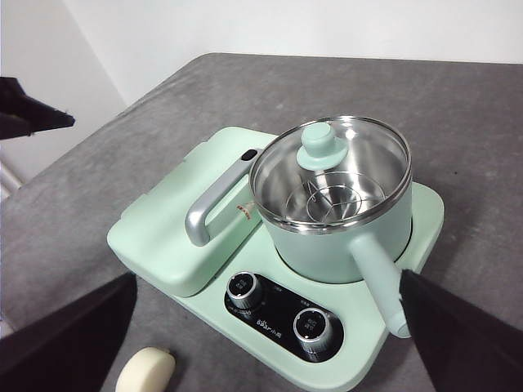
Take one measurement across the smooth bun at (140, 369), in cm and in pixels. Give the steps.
Real span ≈ 5.6 cm
Edge pixels: (122, 369), (174, 369)
Span in pixels = 174 - 122 = 52 px
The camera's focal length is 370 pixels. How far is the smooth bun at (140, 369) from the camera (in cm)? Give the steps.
Distance from the camera = focal length · real span / span in pixels = 370 · 5.6 / 52 = 39.8 cm
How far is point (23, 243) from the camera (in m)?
0.659
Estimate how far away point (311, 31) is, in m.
0.826
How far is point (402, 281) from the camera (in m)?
0.120
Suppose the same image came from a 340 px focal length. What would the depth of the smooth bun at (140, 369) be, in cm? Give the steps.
Distance from the camera = focal length · real span / span in pixels = 340 · 5.6 / 52 = 36.6 cm
